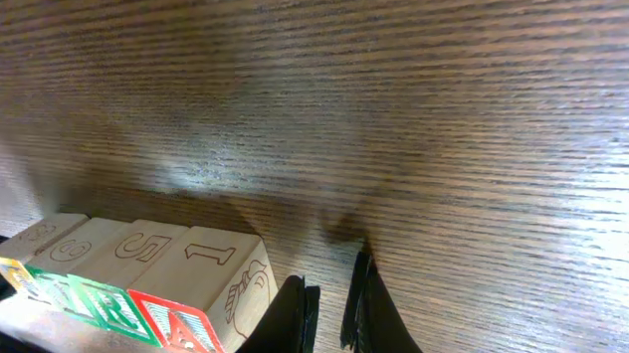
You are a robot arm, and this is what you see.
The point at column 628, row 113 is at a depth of 5.5 centimetres.
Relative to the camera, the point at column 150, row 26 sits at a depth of 8.1 centimetres.
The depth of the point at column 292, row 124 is 8.1 centimetres.
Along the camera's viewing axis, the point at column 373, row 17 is 6.2 centimetres out.
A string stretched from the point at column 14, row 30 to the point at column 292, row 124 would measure 9.8 centimetres.
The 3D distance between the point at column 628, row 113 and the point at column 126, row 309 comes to 13.5 centimetres.
